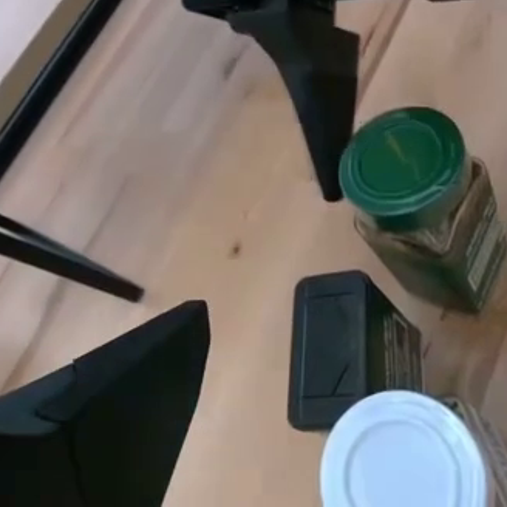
Sorting by position in the frame with the highest in the image listed first, which of the green-lidded jar located at (413, 181) or the white lid located at (402, 461) comes first?
a: the green-lidded jar
b: the white lid
Answer: a
If this photo were rotated 360 degrees, which side would the green-lidded jar located at (413, 181) be on, left or right?
a: right
b: left
Answer: a
